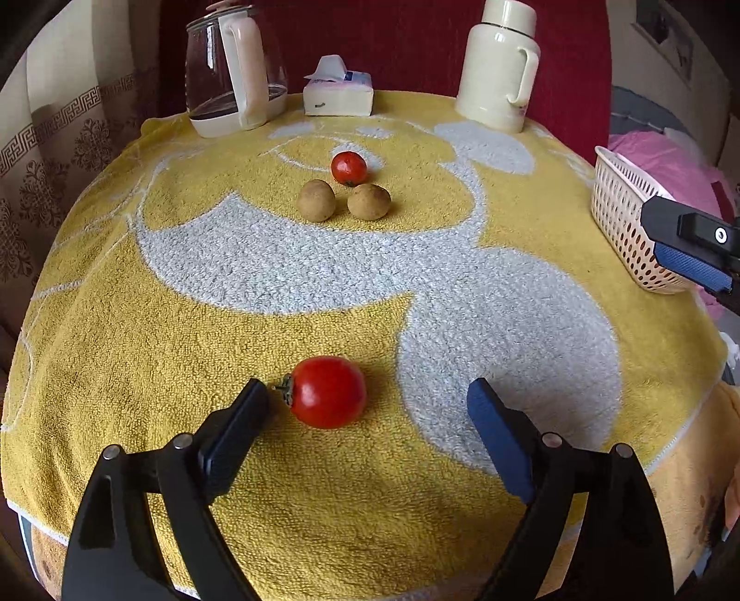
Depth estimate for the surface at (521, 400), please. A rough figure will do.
~11 cm
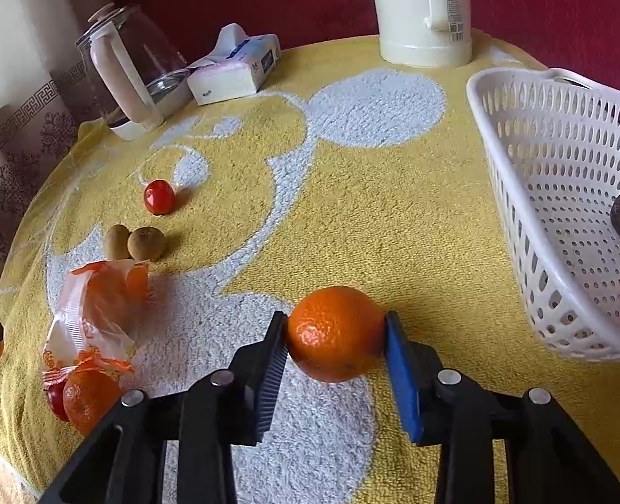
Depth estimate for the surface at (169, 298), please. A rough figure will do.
~18 cm
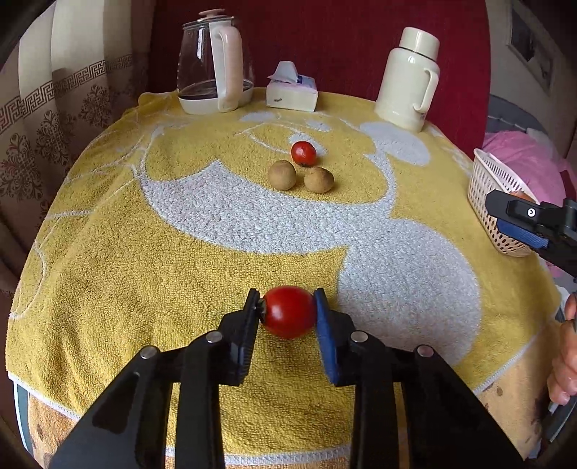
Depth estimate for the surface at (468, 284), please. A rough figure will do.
~15 cm
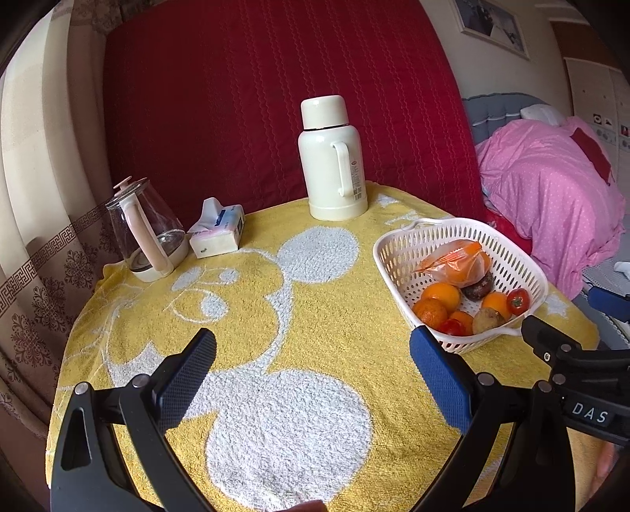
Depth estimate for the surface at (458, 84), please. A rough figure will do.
~101 cm
